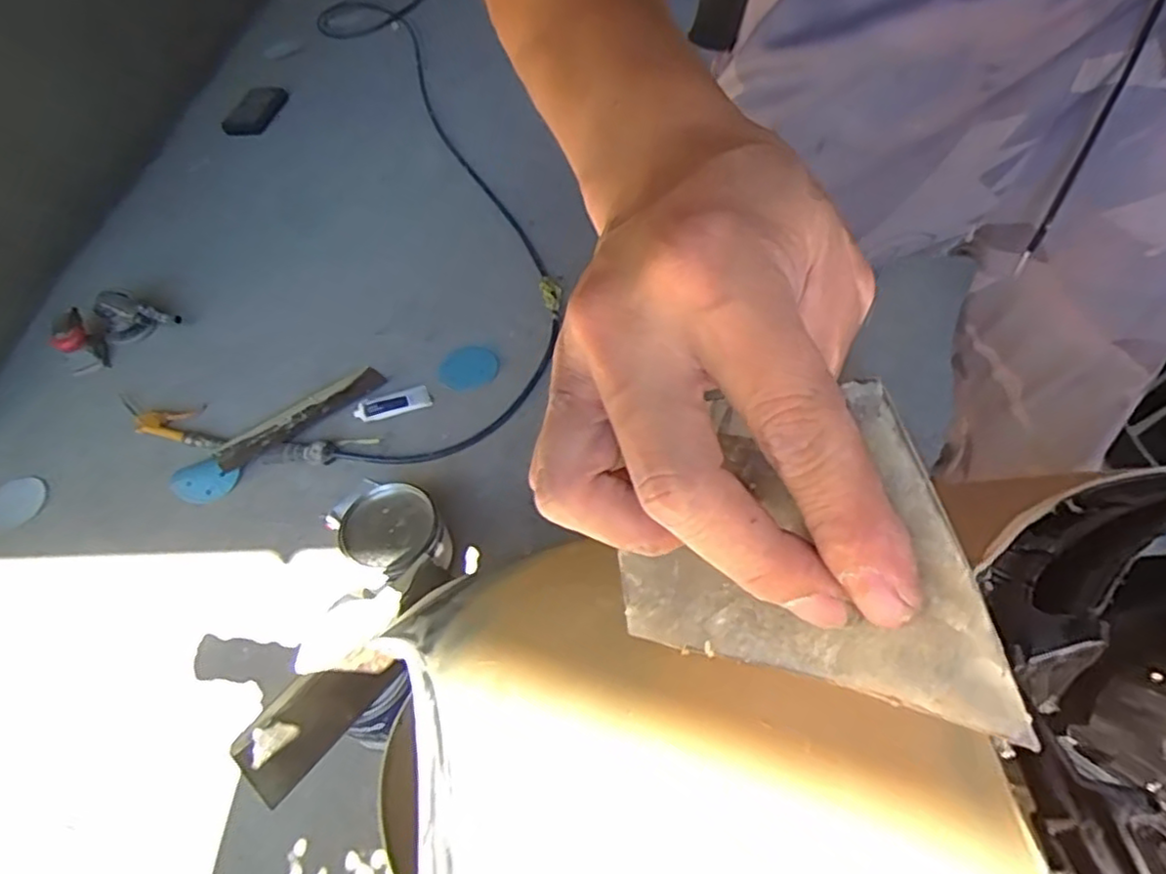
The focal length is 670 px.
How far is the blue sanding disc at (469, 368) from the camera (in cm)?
135.1
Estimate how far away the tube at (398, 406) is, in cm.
128.6
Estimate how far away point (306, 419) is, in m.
1.275
